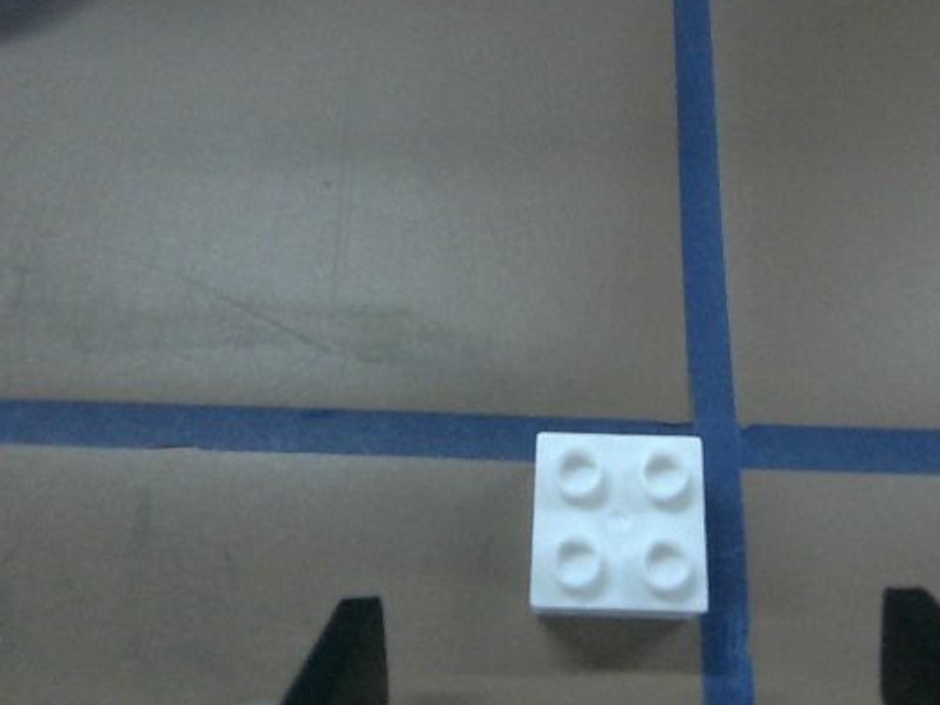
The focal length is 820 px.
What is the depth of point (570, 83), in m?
0.217
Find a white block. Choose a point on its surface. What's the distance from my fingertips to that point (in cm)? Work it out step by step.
Where the fingertips would meet: pixel (630, 619), depth ≈ 16.0 cm
White block: pixel (618, 499), depth ≈ 15.1 cm
Forward = object depth − fingertip depth = 15.1 − 16.0 = -0.9 cm
Right of the fingertips ≈ -0.3 cm
Down from the fingertips ≈ -2.5 cm
Distance = √(forward² + right² + down²) = √((-0.9)² + (-0.3)² + (-2.5)²) = 2.7 cm
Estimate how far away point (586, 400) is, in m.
0.181
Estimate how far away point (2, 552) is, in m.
0.165
